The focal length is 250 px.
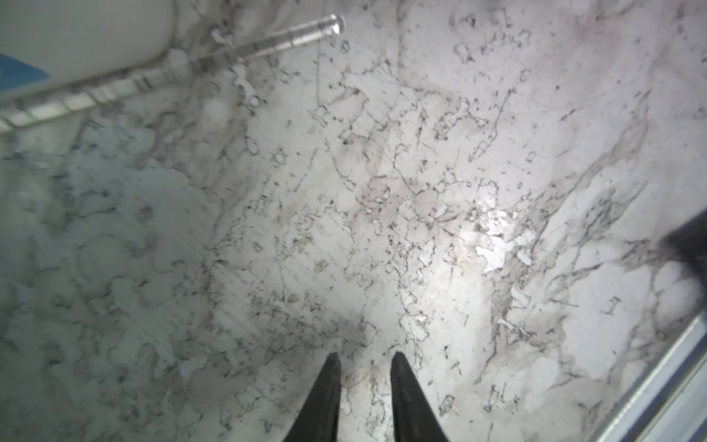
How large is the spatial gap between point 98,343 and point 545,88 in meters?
0.241

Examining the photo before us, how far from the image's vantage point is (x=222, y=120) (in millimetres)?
114

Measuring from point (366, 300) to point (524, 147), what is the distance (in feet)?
0.338

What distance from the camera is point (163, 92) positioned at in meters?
0.113

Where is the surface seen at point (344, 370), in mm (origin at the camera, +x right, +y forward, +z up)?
(-10, 121, -66)

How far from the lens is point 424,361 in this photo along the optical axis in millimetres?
122

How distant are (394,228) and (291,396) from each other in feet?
0.301

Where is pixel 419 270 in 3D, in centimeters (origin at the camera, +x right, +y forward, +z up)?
(2.7, 12.0, -2.0)

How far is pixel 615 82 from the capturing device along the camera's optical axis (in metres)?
0.119

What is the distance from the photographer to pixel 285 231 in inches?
4.61

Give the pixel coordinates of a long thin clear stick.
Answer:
(245, 50)

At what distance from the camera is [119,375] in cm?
11.8

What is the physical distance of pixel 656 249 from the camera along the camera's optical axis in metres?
0.123

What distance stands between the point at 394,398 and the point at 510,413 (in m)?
0.086

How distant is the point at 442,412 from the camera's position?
0.404ft
